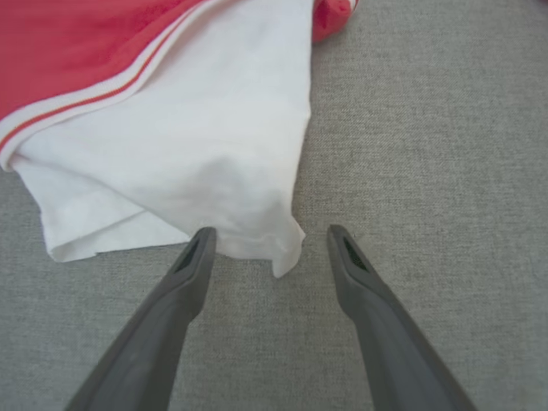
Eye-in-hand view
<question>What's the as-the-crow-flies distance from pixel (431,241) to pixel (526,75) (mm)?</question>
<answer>103 mm</answer>
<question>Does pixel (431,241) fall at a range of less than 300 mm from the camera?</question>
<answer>yes</answer>
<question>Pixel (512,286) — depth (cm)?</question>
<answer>Around 10.4 cm.</answer>
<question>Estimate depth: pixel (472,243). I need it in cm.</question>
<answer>Pixel (472,243) sits about 11.1 cm away.</answer>
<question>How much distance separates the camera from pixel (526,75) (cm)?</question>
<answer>It's about 13.6 cm away.</answer>
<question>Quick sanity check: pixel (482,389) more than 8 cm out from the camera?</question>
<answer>yes</answer>
